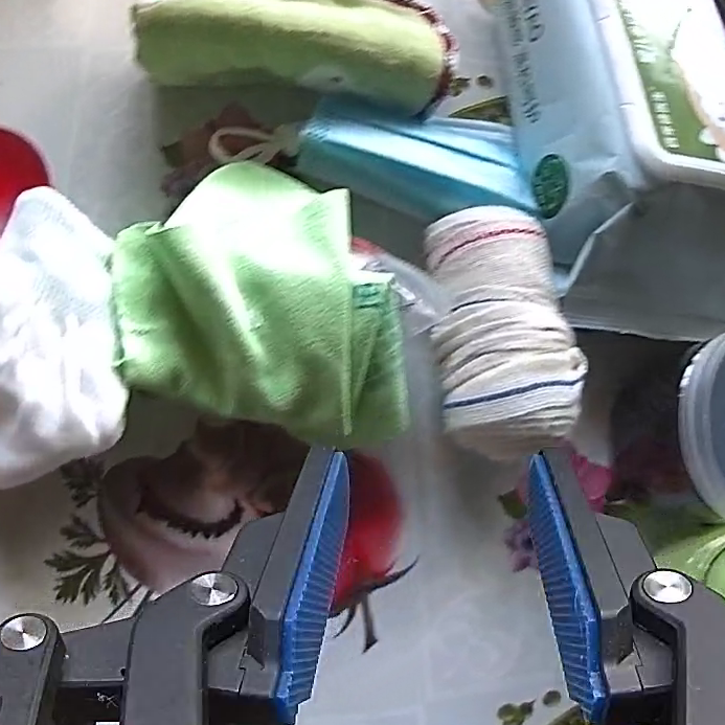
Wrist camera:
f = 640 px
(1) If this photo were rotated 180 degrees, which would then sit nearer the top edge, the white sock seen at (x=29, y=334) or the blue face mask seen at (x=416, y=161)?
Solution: The white sock
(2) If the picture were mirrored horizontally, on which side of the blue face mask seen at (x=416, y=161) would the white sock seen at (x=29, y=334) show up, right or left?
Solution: Right
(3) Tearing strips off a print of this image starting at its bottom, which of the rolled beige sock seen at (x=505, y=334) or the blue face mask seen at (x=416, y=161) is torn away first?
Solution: The rolled beige sock
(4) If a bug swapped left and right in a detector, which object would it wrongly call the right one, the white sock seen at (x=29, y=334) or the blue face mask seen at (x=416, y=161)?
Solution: The white sock
